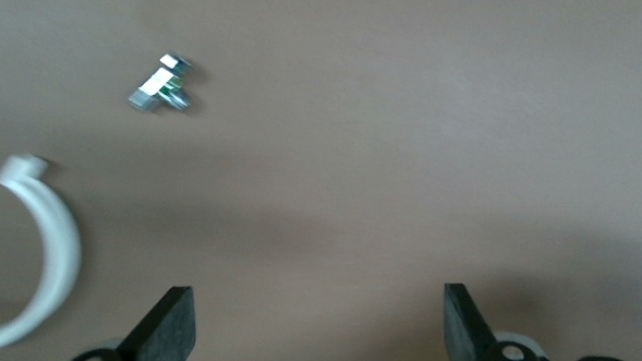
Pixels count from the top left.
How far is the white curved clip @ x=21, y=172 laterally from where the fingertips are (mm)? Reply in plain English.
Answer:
That's 270 millimeters to the left.
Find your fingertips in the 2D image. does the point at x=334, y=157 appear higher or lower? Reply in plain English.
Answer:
The point at x=334, y=157 is higher in the 2D image.
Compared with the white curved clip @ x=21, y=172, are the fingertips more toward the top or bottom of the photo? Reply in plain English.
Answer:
The fingertips are nearer the bottom of the photo than the white curved clip @ x=21, y=172.
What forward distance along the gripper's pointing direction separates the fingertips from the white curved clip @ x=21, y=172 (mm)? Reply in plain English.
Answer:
195 millimeters forward.
